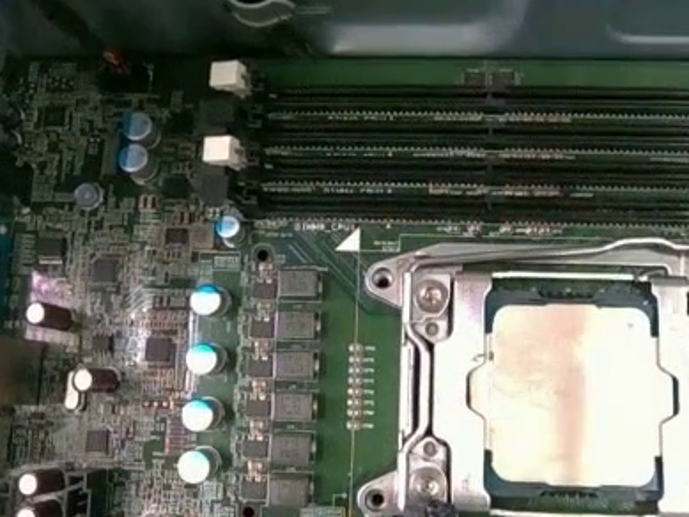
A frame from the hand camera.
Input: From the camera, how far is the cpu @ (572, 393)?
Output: 16.9 cm.
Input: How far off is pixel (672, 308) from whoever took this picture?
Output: 17.2 cm.
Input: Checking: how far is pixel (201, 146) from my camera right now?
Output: 19.8 cm.
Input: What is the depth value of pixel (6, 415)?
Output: 18.4 cm.
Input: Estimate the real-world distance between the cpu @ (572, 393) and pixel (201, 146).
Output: 11.9 cm.
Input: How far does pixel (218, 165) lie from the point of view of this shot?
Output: 18.2 cm.
